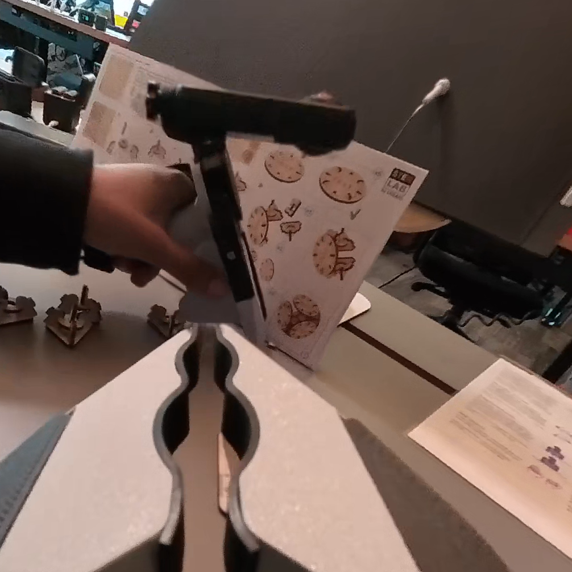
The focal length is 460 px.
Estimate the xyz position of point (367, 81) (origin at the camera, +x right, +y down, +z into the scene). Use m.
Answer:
(0.056, -0.157, 0.426)

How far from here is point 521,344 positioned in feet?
10.498

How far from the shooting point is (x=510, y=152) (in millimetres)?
375

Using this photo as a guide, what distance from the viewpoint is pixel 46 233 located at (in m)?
0.272

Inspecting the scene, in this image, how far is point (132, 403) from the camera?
9.1 centimetres

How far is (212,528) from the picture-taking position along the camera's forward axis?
0.207m

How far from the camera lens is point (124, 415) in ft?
0.285

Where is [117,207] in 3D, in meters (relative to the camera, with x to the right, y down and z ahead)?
(-0.111, -0.047, 0.291)

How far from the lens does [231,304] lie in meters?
0.335

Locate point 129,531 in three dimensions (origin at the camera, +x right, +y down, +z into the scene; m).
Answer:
(-0.024, 0.038, 0.062)

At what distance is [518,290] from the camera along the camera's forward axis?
2.069 metres

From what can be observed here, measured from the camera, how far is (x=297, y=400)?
10.0 cm
